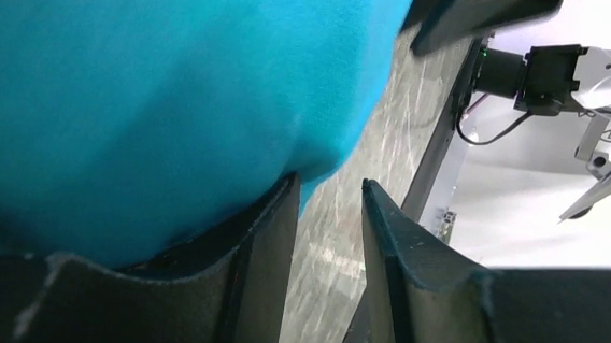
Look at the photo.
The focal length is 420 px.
(1) depth from camera for the teal cloth at (199, 27)
Answer in mm. Tell me briefly.
Solution: 89 mm, roughly.
(2) Relative to my gripper, is the teal cloth at (199, 27) on the left or the right? Tell me briefly.
Solution: Left, judging by the image.
